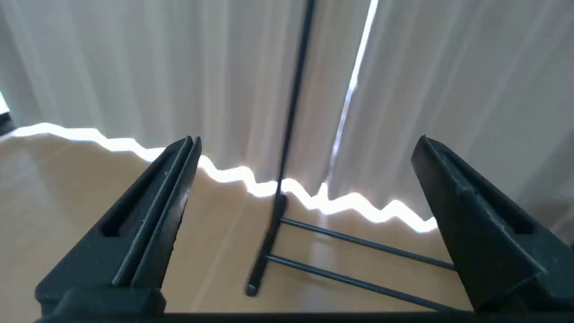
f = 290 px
Query: Depth estimate for point <43, 46>, please. Measure in inches.
Result: 41.4 inches
Query: Range to point <113, 53> in inches?
Result: 39.4 inches
Query: How much distance lies between point <43, 46> and point <373, 238>, point to point in inches?
Result: 53.6 inches
Query: How far into the scene is point <328, 263>, counting from the camera in inches?
Result: 36.0 inches
Query: What distance separates point <373, 238> from the camera in inches?
Result: 40.0 inches
